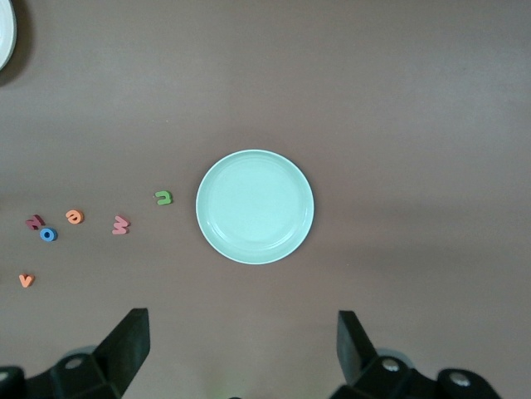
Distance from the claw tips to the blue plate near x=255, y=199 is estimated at 39.7 centimeters.
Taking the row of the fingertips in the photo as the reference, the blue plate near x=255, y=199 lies above it.
